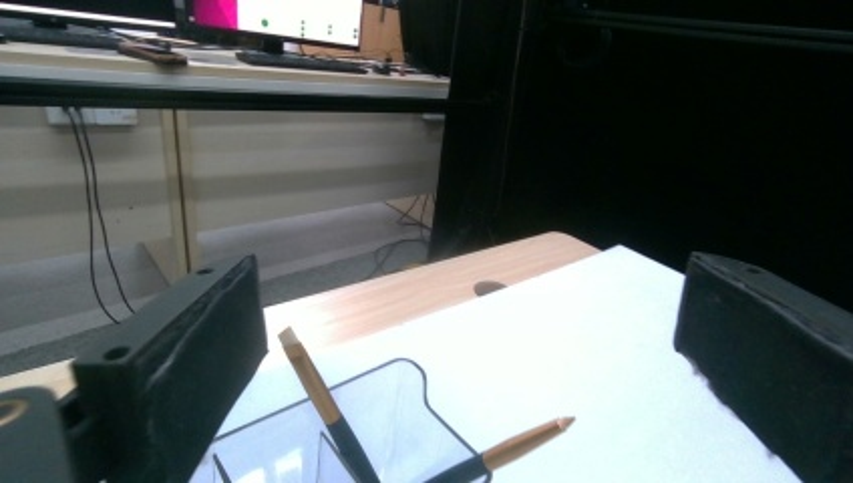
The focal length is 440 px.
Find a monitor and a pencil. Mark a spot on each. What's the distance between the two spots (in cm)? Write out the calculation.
Monitor: at (314, 23), depth: about 160.7 cm
Pencil: at (353, 455), depth: about 16.2 cm
Offset in the image plane: about 96.9 cm
Depth offset = 160.7 - 16.2 = 144.5 cm
Straight-line distance = sqrt(offset in the image plane^2 + depth offset^2) = sqrt(96.9^2 + 144.5^2) = 174.0 cm
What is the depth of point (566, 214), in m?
1.517
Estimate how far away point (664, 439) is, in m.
0.315
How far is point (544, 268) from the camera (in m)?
0.576
